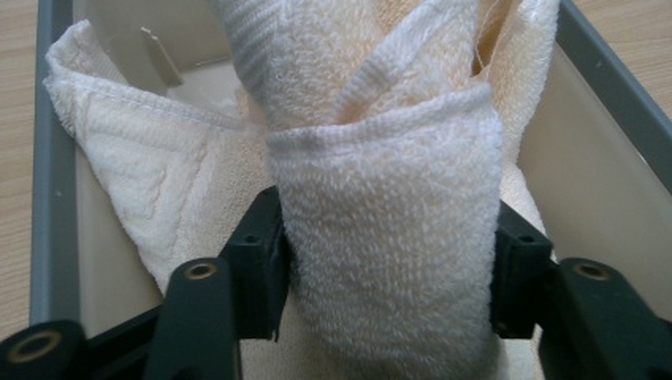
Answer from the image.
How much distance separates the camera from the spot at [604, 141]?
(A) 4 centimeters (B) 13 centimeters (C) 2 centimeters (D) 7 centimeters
B
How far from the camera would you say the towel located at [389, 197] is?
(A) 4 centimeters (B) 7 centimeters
B
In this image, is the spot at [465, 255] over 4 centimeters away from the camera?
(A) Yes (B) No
A
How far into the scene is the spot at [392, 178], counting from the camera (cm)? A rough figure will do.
6 centimeters.
